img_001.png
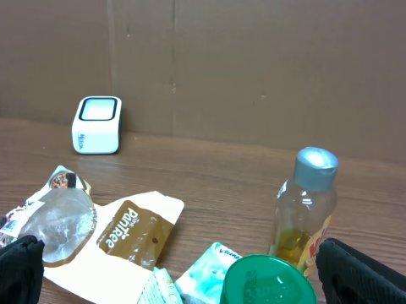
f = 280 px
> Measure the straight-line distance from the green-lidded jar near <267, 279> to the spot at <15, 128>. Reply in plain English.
The estimated distance from the spot at <15, 128> to the green-lidded jar near <267, 279> is 0.68 m.
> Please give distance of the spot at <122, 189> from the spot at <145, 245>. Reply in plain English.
The vector from the spot at <122, 189> to the spot at <145, 245> has a length of 0.17 m.
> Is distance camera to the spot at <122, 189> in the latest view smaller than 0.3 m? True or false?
false
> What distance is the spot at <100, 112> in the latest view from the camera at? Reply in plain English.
The distance between the lens and the spot at <100, 112> in the latest view is 0.55 m.
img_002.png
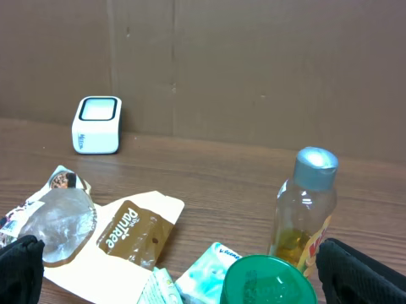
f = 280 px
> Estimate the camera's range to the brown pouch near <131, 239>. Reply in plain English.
The camera sees the brown pouch near <131, 239> at a depth of 0.28 m.
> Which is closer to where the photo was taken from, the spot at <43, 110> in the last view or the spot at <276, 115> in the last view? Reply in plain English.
From the camera's viewpoint, the closer of the spot at <43, 110> in the last view and the spot at <276, 115> in the last view is the spot at <276, 115> in the last view.
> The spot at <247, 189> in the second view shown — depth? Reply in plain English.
The camera is separated from the spot at <247, 189> in the second view shown by 0.46 m.
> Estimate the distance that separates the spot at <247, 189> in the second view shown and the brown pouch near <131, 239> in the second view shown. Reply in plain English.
The spot at <247, 189> in the second view shown and the brown pouch near <131, 239> in the second view shown sit about 0.24 m from each other.
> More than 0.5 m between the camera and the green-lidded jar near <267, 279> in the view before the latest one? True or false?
false
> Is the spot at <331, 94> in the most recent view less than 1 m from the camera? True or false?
true
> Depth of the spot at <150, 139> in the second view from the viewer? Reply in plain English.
Measured from the camera, the spot at <150, 139> in the second view is 0.63 m away.
